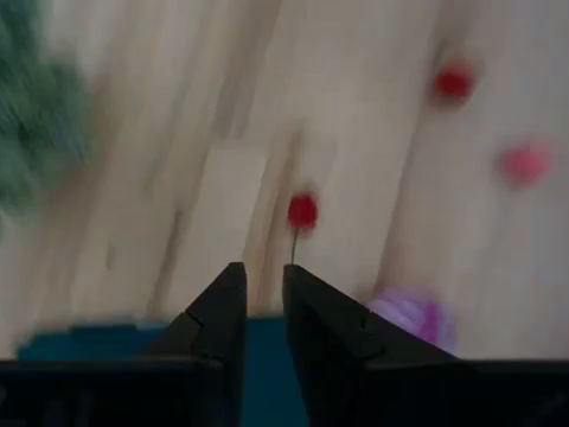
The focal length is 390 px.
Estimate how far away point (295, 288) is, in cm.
8.8
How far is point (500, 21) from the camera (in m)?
0.27
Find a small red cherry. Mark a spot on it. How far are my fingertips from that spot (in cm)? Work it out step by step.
Where the fingertips would meet: at (264, 284), depth ~ 11.0 cm
Small red cherry: at (304, 209), depth ~ 26.8 cm
Ahead = object depth - fingertip depth = 26.8 - 11.0 = 15.8 cm
Right of the fingertips ~ 4.2 cm
Down from the fingertips ~ -2.4 cm
Total distance = sqrt(ahead**2 + right**2 + down**2) = sqrt(15.8**2 + 4.2**2 + (-2.4)**2) = 16.5 cm
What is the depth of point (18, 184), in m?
0.19
